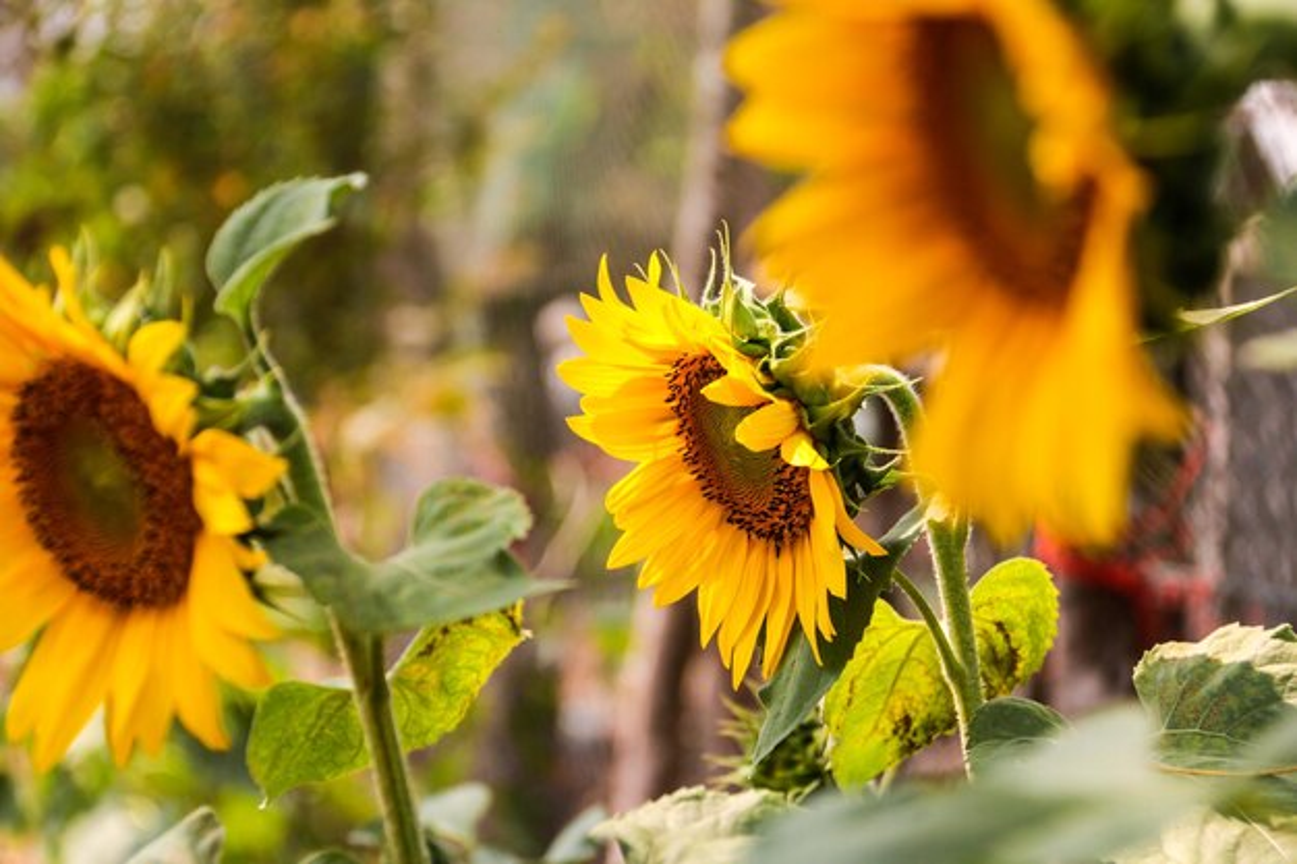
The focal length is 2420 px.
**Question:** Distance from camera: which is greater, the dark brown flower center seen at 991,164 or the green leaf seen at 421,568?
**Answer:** The green leaf.

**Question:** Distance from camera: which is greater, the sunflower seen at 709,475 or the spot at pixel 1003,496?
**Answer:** The sunflower seen at 709,475.

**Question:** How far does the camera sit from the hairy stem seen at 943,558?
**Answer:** Approximately 82.1 centimetres.

